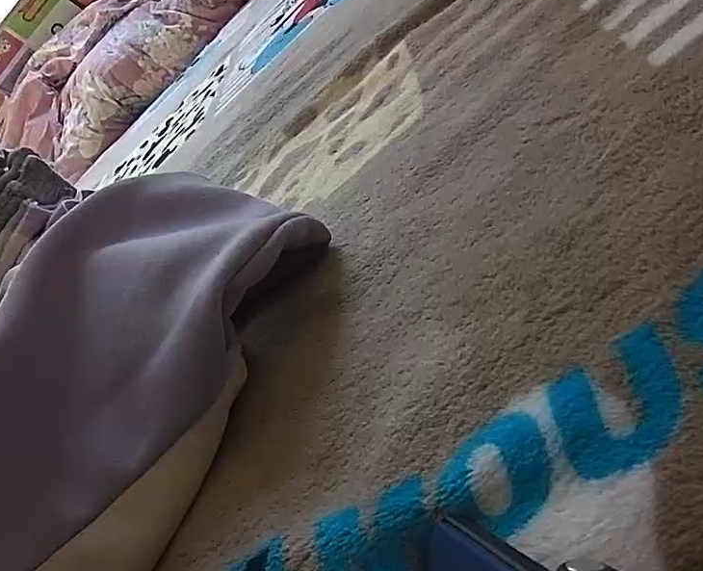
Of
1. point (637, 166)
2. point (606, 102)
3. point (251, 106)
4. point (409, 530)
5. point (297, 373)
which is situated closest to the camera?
point (409, 530)

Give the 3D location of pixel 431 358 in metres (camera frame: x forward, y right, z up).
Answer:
(0.185, 0.021, -0.019)

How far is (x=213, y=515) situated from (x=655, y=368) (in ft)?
0.453

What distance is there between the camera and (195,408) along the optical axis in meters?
0.220

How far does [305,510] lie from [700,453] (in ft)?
0.340

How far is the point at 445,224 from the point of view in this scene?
22.8 cm

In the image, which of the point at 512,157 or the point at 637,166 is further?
the point at 512,157

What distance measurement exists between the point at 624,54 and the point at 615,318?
0.109m

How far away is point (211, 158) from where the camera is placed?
1.723 feet

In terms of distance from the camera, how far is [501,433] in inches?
5.86

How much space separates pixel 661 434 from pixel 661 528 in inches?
0.72

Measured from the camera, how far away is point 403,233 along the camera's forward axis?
24.5 cm

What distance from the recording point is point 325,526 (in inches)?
6.64

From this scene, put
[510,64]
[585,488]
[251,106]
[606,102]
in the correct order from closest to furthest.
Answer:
1. [585,488]
2. [606,102]
3. [510,64]
4. [251,106]

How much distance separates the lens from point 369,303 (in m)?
0.229

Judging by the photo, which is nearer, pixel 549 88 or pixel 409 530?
pixel 409 530

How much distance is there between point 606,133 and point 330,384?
0.109m

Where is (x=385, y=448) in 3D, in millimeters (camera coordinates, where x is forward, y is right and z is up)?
(174, 9, -40)

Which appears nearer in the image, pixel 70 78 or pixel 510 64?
pixel 510 64

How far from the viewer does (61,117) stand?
1.523 m

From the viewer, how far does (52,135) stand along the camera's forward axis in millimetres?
1517

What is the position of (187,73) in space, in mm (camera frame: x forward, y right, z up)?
(1189, -273, 373)
